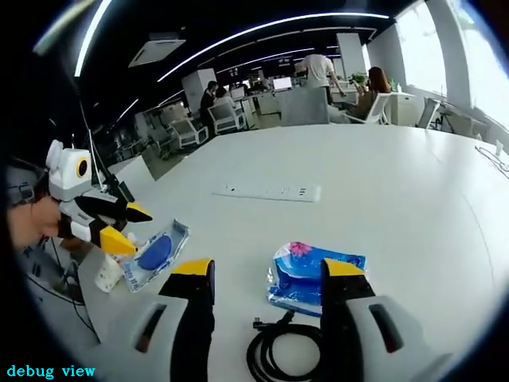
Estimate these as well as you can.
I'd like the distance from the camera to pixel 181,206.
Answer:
18.7 inches
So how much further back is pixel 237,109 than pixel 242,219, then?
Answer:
103.7 inches
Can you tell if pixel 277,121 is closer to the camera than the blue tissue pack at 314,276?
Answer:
no
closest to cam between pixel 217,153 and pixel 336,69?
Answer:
pixel 217,153
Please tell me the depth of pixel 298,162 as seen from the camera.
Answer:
20.4 inches
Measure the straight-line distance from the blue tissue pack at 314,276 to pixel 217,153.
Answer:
28.7 inches
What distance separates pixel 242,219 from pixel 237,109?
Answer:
121.8 inches
